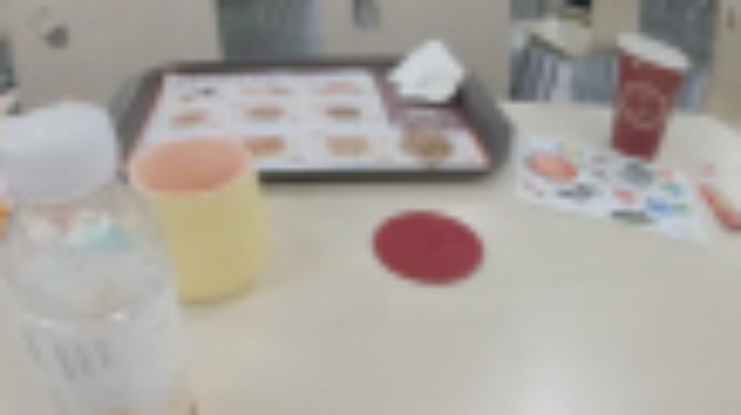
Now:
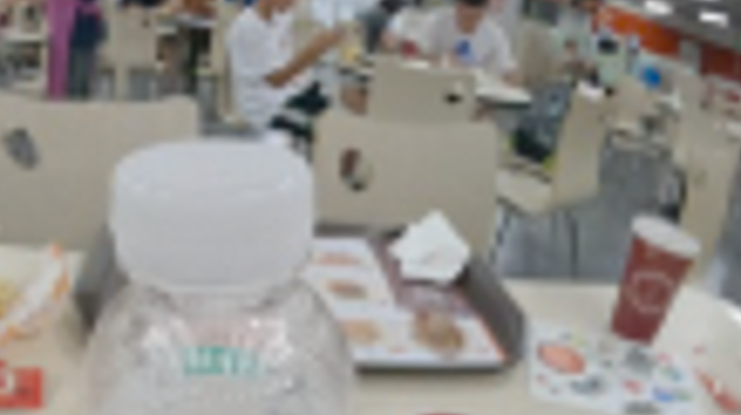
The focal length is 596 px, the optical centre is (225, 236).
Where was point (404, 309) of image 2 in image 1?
[395, 125]
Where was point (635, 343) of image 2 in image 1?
[635, 159]
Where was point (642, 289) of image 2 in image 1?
[634, 102]
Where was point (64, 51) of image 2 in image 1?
out of view
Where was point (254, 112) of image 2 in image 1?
out of view
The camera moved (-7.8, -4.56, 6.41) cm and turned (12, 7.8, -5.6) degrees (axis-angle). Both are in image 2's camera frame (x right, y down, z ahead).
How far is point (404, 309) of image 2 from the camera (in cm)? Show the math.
Match in image 1: (395, 125)
Lens distortion: too large to triangulate
Estimated depth ≈ 58.0 cm
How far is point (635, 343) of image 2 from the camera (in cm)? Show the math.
Match in image 1: (635, 159)
Lens distortion: too large to triangulate
Estimated depth ≈ 54.2 cm
